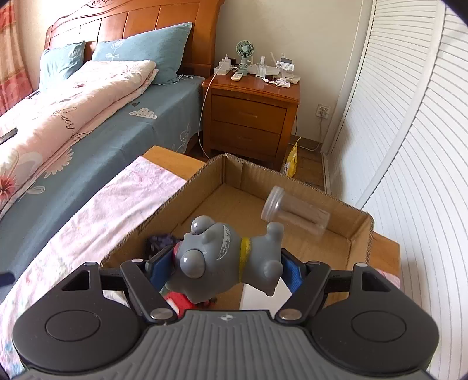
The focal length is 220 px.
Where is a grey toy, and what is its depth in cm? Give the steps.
Location: (213, 259)
Endpoints: (174, 257), (282, 267)
Size in pixels = √((282 - 174)² + (267 - 257)²) = 108 px
Physical size ≈ 5.7 cm
Depth = focal length × physical size / size in pixels = 220 × 5.7 / 108 = 11.6 cm
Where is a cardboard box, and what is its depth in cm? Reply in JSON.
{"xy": [230, 190], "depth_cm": 36.2}
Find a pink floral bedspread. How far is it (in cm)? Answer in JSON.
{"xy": [52, 119], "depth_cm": 52.3}
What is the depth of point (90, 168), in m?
0.54
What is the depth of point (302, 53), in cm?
100.4
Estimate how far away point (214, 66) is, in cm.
109.2
